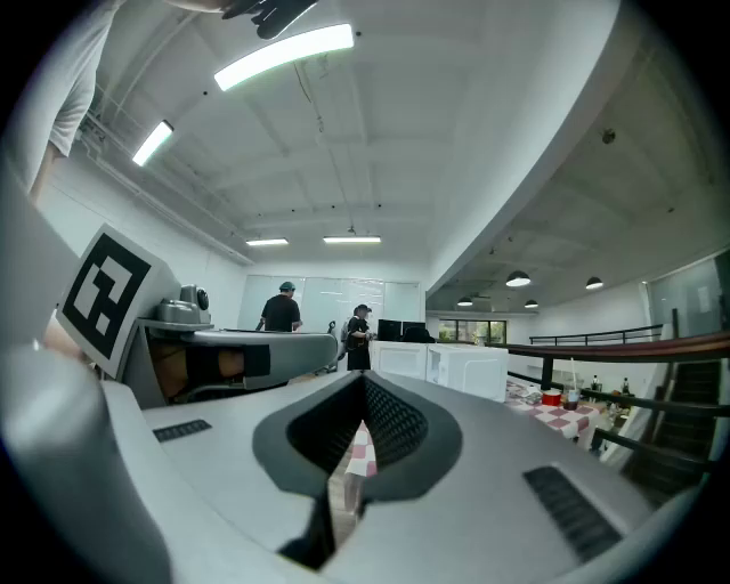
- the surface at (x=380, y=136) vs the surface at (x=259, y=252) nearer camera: the surface at (x=380, y=136)
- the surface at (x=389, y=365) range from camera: 1.05 m
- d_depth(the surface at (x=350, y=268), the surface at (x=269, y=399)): 4.57 m
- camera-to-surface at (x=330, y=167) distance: 2.69 m
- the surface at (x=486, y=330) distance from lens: 5.24 m
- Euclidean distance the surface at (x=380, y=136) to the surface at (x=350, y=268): 3.15 m
